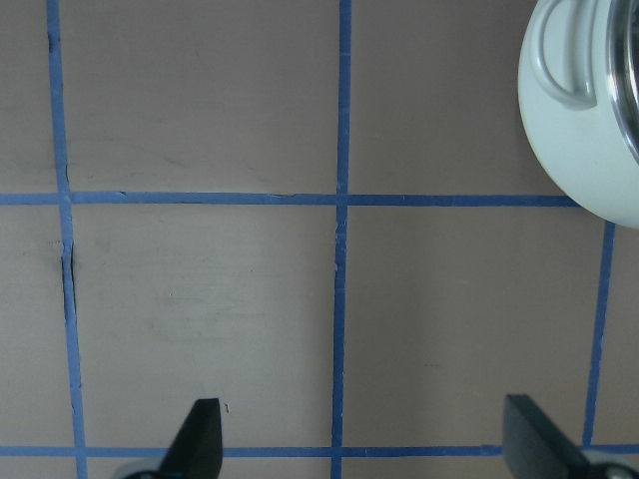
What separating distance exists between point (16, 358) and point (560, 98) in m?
0.49

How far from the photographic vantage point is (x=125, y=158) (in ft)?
1.30

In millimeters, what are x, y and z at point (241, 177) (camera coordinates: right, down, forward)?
(-72, -54, 401)

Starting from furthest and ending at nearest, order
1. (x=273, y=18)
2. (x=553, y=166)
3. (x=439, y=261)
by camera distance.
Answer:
(x=439, y=261)
(x=273, y=18)
(x=553, y=166)

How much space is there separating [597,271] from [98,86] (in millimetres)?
467

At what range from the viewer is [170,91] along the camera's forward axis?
1.277 feet

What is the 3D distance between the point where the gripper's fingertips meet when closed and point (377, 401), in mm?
290

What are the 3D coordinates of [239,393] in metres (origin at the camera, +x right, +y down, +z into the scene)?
(-0.079, 0.144, 0.429)

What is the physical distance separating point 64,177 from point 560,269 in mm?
446

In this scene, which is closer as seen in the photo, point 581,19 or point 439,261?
point 581,19

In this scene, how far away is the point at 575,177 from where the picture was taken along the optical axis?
32.8 centimetres

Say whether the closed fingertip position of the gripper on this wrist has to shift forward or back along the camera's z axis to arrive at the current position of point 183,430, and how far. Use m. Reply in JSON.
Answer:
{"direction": "back", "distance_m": 0.036}

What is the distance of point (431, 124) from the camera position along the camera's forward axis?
1.304ft

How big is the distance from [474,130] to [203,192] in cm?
24.1

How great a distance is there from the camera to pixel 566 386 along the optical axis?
43.4cm

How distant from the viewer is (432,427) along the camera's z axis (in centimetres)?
43.7

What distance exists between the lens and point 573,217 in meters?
0.41

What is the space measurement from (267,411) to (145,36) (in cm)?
34.7

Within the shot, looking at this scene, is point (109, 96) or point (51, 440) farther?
point (51, 440)

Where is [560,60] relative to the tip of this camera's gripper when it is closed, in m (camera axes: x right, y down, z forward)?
(0.133, -0.168, 0.122)

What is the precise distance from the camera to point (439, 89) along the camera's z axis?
393mm

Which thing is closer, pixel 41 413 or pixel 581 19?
pixel 581 19

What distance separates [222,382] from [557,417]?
31.9 centimetres

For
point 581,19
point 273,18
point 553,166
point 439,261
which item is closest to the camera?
point 581,19

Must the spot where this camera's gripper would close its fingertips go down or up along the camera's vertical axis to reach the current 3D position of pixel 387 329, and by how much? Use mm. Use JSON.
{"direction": "down", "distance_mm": 25}

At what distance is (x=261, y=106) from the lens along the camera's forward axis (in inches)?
15.45

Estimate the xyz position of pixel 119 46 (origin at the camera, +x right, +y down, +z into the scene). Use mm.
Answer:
(-170, -160, 383)
